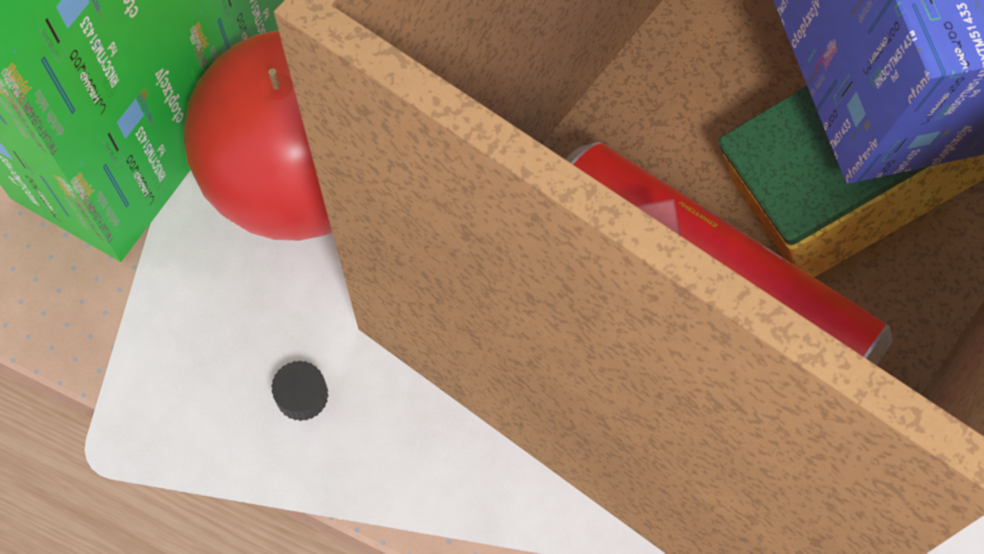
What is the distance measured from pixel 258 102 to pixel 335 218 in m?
0.078

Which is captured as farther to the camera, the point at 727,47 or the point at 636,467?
the point at 727,47

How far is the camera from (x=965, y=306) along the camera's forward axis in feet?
1.739

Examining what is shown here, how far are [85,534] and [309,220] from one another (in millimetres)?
1064

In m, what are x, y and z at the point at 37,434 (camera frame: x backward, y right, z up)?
(-1.495, -0.505, -0.175)

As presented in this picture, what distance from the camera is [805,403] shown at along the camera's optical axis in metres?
0.306

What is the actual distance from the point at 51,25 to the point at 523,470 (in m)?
0.230

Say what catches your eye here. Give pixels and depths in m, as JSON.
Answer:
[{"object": "cap", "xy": [300, 390], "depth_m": 0.508}]

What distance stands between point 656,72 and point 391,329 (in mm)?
168

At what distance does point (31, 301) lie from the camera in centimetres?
53.6

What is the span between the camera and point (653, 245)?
11.92 inches

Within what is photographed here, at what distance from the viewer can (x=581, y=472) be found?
1.578 feet

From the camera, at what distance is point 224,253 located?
543mm

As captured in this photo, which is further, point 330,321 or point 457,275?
point 330,321

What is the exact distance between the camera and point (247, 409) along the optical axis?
51.7 cm

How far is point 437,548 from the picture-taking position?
1.632 ft

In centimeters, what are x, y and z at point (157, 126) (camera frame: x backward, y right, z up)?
(-51.2, -12.7, 5.7)

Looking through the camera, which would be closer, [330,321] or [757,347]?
[757,347]
